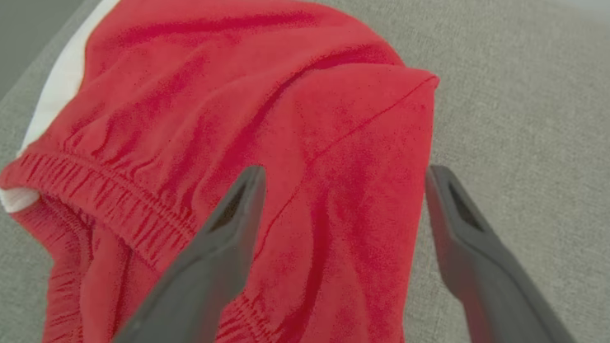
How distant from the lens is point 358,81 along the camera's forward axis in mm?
139

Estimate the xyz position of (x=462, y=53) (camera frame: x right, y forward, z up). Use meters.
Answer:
(0.080, 0.194, 0.060)

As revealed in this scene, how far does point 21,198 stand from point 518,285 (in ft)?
0.530

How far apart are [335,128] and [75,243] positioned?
0.333 ft

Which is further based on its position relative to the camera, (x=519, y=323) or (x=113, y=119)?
(x=113, y=119)

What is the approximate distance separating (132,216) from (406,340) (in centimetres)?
10.8

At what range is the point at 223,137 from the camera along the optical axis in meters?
0.137

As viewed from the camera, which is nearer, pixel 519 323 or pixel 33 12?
pixel 519 323

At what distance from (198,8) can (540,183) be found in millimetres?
166

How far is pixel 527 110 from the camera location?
185 millimetres

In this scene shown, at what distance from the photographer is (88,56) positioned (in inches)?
6.38

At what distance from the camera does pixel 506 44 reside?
198 mm

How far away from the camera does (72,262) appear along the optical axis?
15.1 centimetres

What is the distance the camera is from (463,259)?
0.078 metres

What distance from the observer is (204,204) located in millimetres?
133

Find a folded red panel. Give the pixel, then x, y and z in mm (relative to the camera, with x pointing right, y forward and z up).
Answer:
[211,89], at (-34, 147, 30)

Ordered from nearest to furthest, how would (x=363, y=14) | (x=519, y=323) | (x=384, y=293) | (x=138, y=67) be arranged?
(x=519, y=323) → (x=384, y=293) → (x=138, y=67) → (x=363, y=14)

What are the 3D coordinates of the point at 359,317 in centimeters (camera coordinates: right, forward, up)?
(1.6, 12.4, -4.4)
